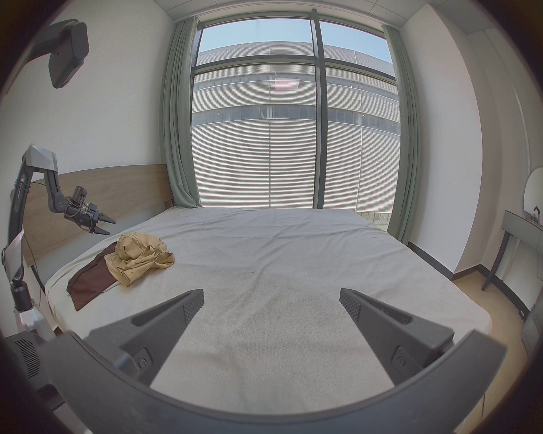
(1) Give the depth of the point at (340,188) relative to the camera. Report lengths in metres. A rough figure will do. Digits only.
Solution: 1.4
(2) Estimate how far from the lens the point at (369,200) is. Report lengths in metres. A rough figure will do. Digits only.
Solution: 1.4
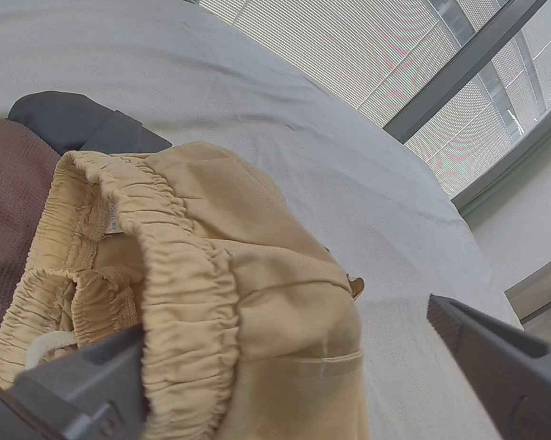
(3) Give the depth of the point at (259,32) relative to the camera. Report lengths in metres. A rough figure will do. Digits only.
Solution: 0.9
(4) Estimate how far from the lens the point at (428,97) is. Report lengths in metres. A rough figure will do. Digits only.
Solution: 1.1
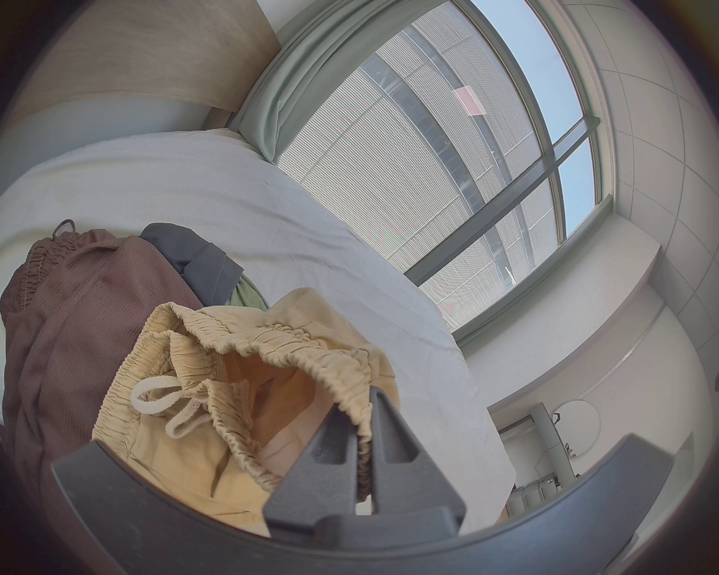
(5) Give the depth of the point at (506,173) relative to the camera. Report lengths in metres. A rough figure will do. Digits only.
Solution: 1.2
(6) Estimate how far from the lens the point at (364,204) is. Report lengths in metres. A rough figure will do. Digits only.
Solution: 1.2
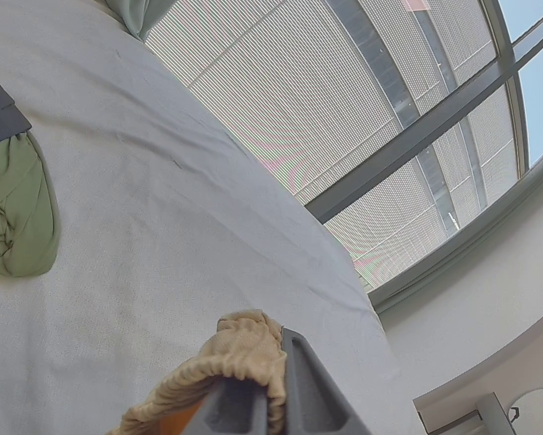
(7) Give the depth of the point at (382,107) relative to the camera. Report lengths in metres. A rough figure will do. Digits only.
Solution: 1.3
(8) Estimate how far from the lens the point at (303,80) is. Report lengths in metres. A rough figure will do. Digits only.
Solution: 1.1
